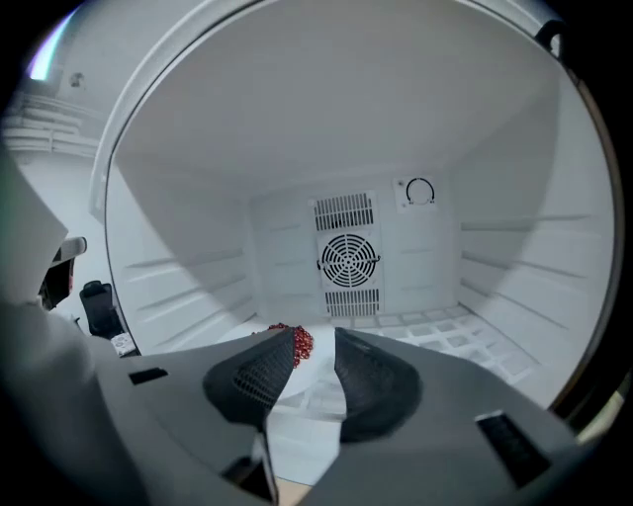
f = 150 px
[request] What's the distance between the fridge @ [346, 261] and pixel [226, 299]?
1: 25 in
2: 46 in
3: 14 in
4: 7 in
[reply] 4: 7 in
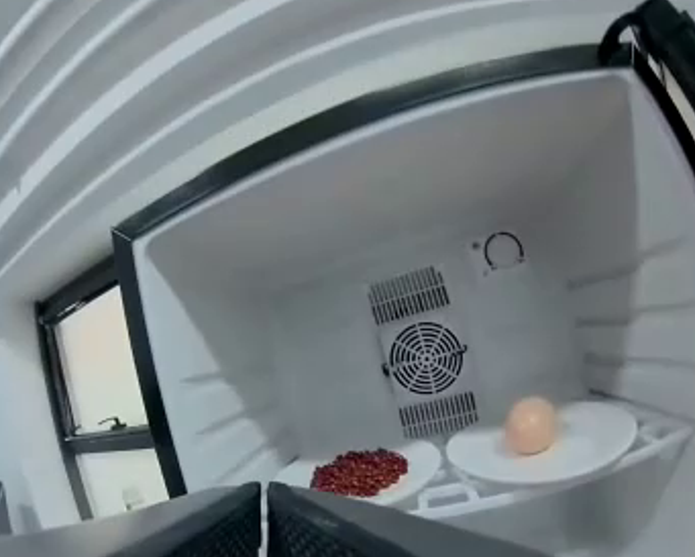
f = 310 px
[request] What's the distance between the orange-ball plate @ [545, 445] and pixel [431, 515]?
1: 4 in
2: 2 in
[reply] 1: 4 in
